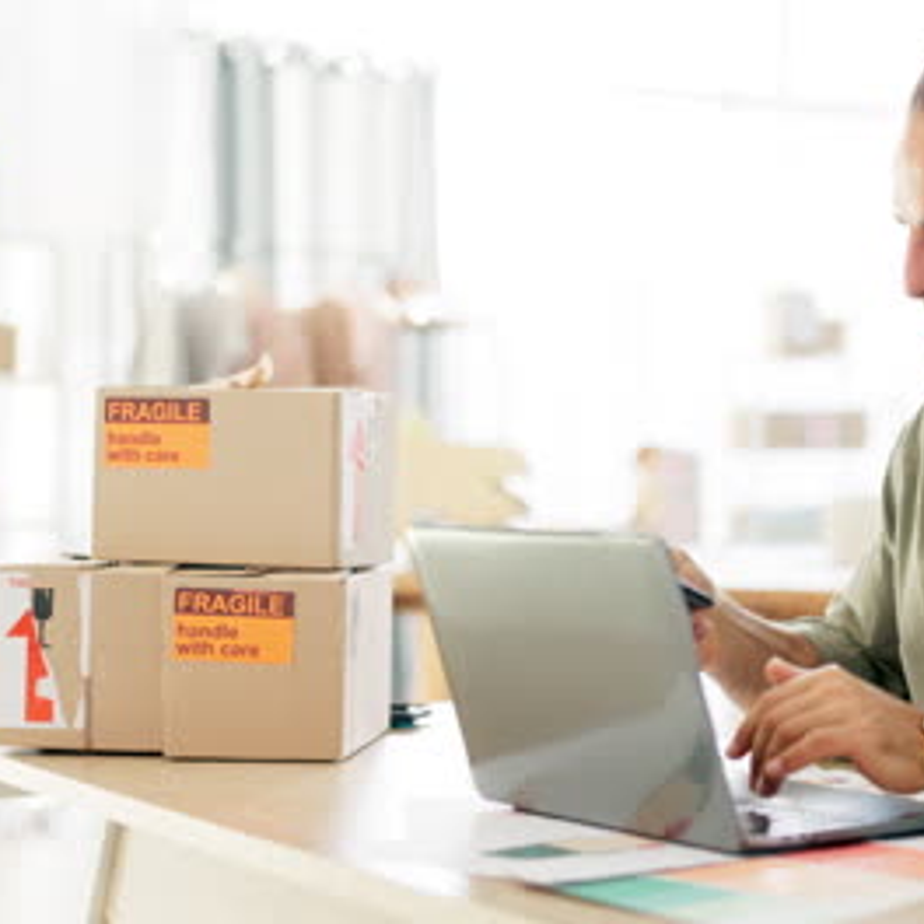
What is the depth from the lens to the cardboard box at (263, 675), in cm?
181.3
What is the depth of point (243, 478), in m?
1.86
